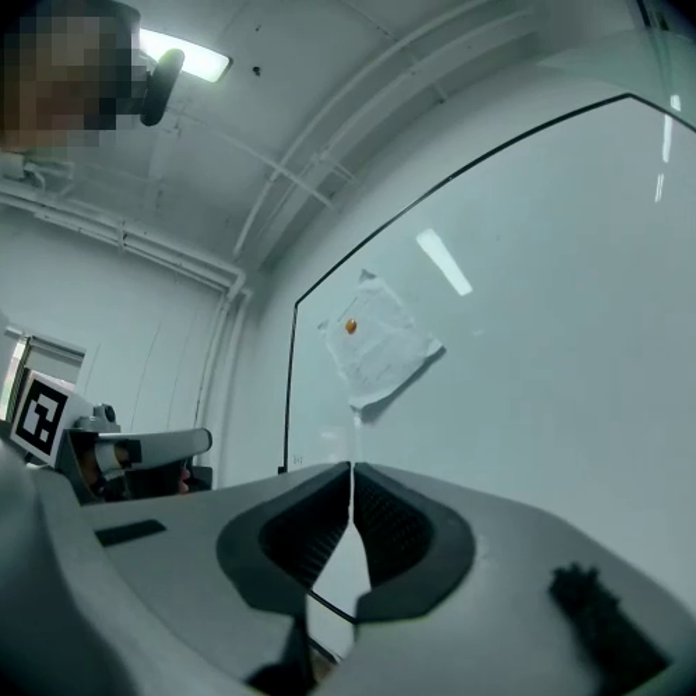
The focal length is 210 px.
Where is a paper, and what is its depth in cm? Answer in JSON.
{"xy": [385, 348], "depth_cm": 40.0}
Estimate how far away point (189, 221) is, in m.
1.920
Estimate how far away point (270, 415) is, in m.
1.475
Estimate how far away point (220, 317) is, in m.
2.030
